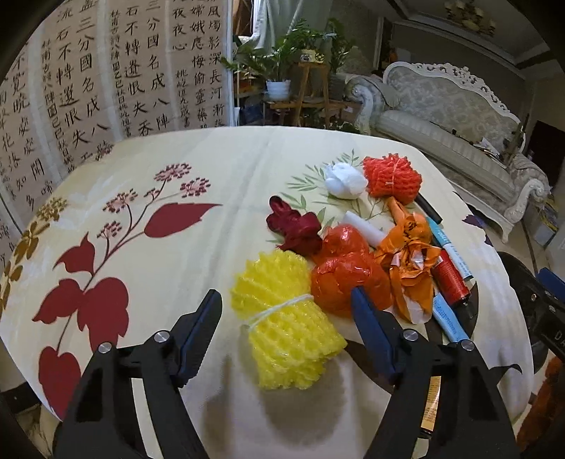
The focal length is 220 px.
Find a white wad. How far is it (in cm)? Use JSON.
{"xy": [344, 180], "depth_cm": 21.2}
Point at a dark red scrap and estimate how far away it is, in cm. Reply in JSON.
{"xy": [297, 227], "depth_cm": 16.3}
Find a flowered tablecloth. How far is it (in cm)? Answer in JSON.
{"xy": [148, 166], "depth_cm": 29.0}
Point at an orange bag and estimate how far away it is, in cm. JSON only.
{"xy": [411, 257], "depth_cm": 12.7}
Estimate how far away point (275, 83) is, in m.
1.070
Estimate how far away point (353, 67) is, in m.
2.527
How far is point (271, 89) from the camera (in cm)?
110.6
